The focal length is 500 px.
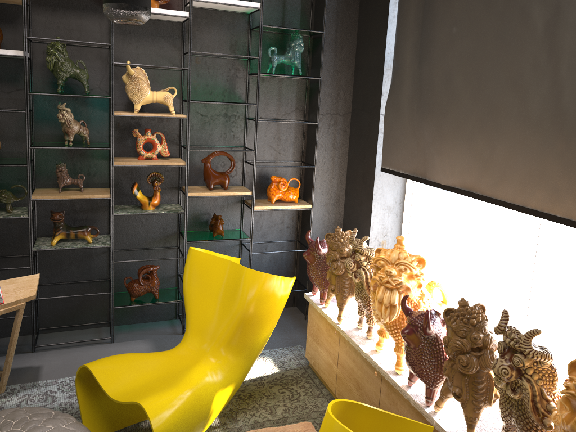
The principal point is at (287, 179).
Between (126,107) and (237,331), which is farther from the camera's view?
(126,107)

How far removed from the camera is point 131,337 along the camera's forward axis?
3.63 metres

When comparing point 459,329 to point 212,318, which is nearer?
point 459,329

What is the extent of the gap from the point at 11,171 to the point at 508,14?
10.5ft

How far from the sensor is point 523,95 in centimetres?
240

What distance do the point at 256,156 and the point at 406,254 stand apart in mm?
1684

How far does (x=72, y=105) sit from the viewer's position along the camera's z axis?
3423mm

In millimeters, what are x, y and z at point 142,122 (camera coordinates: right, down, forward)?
(-1054, -418, 3607)

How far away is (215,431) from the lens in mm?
2655

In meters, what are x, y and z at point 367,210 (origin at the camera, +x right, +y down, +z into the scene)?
(0.60, 0.23, 3.78)

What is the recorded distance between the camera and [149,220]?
375cm

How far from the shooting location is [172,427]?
221 centimetres

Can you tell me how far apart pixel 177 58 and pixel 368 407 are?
2793 mm

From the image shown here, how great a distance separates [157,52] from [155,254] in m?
1.51

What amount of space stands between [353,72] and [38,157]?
7.86 ft

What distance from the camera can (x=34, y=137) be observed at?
337cm

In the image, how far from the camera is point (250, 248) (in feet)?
12.4

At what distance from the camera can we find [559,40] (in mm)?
2212

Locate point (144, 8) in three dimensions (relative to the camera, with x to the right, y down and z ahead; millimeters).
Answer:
(-5264, -6292, 18223)

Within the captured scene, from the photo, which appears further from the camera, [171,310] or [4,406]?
[171,310]

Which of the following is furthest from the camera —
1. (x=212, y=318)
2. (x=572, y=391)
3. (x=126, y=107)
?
(x=126, y=107)

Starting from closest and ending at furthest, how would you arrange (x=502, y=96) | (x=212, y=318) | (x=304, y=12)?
(x=502, y=96) → (x=212, y=318) → (x=304, y=12)

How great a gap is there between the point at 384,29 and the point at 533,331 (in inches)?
98.4
